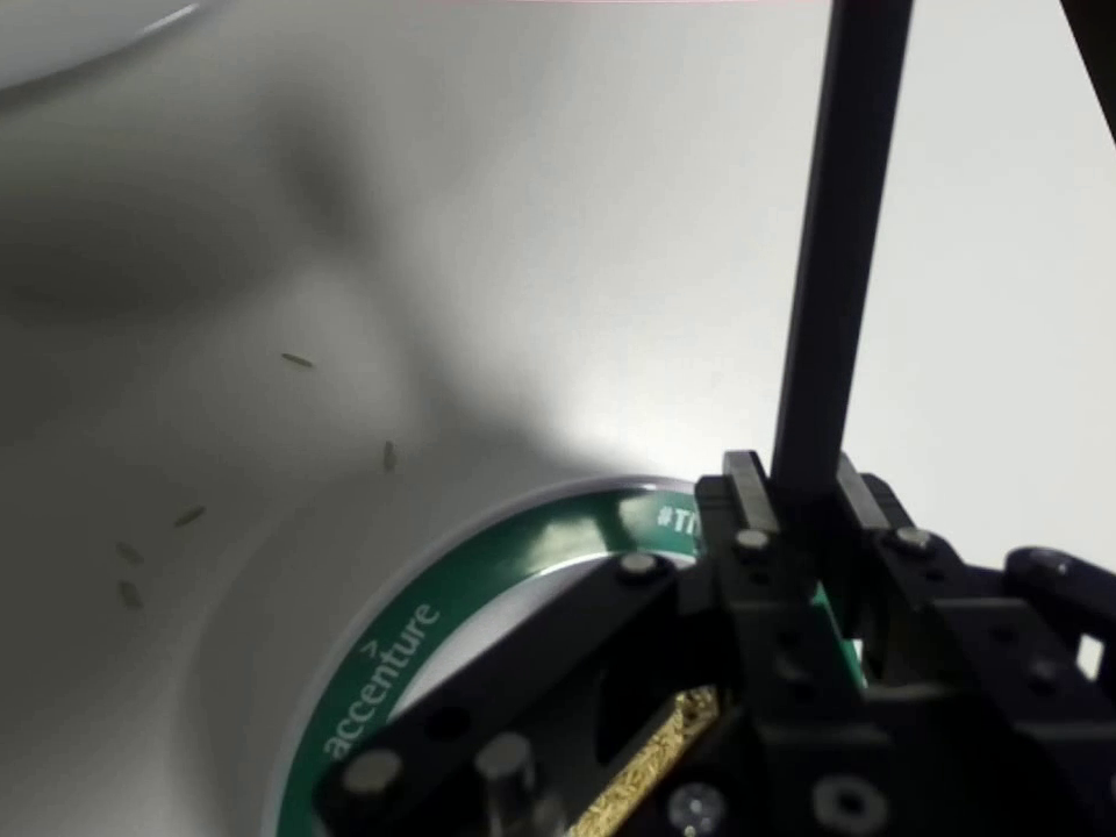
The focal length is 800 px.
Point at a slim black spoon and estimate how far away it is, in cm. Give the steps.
Position in the image: (839, 234)
Endpoints: (800, 244), (872, 256)
Span in pixels = √((872 − 800)² + (256 − 244)²) = 73 px
Physical span ≈ 1.2 cm
Depth = focal length × physical span / span in pixels = 800 × 1.2 / 73 = 13.2 cm
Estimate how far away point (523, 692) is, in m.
0.09
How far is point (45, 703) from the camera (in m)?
0.19
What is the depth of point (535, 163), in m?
0.24
